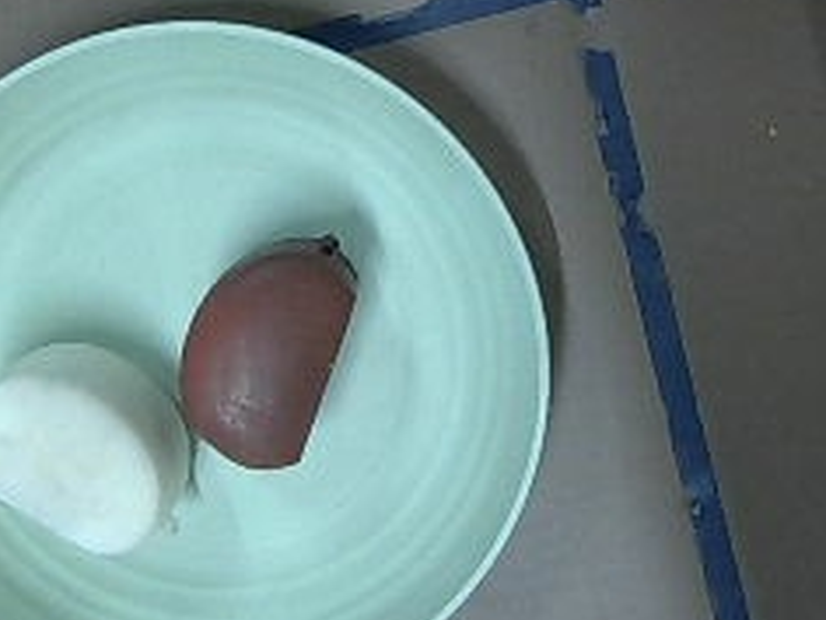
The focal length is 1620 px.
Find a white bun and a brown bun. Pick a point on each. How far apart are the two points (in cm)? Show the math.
White bun: at (78, 450), depth: about 45.6 cm
Brown bun: at (271, 352), depth: about 44.7 cm
Gap across the image: about 6.2 cm
Depth gap = 45.6 - 44.7 = 0.9 cm
Straight-line distance = sqrt(gap across the image^2 + depth gap^2) = sqrt(6.2^2 + 0.9^2) = 6.3 cm
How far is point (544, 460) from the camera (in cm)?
49.1
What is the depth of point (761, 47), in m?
0.476
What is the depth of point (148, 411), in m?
0.470
